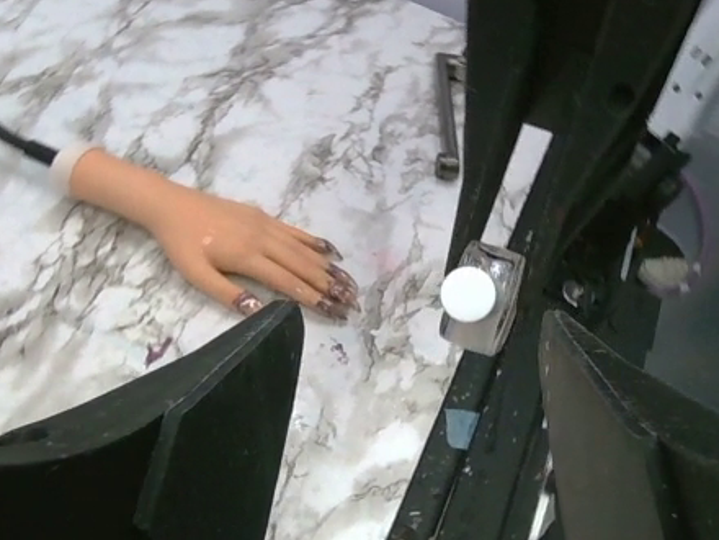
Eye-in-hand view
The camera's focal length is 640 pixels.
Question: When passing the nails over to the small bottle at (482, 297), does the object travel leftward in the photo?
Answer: No

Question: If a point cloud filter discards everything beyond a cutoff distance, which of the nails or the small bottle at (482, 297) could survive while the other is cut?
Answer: The small bottle

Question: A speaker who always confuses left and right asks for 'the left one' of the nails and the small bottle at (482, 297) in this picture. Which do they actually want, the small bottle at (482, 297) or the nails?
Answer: The small bottle

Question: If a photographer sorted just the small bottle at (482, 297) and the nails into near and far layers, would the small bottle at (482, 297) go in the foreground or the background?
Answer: The foreground

